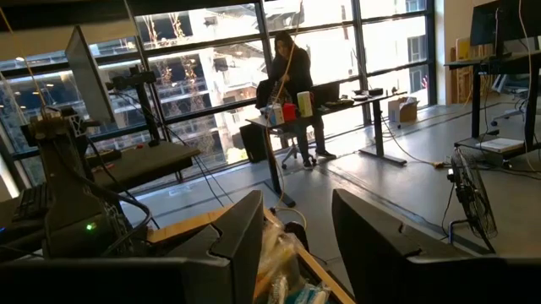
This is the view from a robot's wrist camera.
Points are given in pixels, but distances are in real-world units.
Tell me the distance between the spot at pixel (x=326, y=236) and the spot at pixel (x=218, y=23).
2.95 meters

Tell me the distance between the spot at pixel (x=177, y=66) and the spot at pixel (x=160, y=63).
0.20 meters

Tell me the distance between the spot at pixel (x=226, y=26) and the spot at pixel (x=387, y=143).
2.63 meters

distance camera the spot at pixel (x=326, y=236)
2.05 meters

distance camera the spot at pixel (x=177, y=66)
3.46 meters

